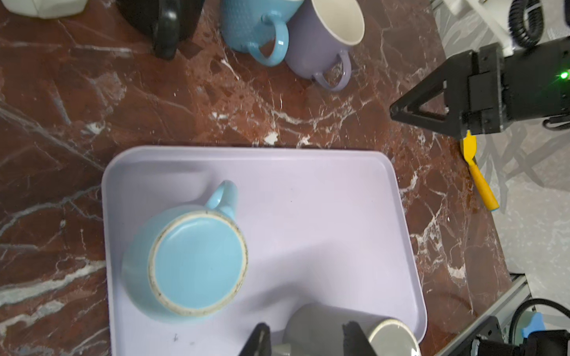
- sensor-to-spot at pixel (73, 142) distance: 0.239 metres
- sensor-to-spot at pixel (537, 194) distance: 0.568 metres
- sensor-to-spot at pixel (567, 295) distance: 0.531 metres
- sensor-to-spot at pixel (334, 62) distance: 0.348 metres
- sensor-to-spot at pixel (19, 31) distance: 0.241 metres
- sensor-to-spot at pixel (210, 193) distance: 0.279 metres
- measured depth of the spot at pixel (560, 302): 0.541 metres
- the spot at pixel (73, 142) → the spot at pixel (19, 31) length: 0.095 metres
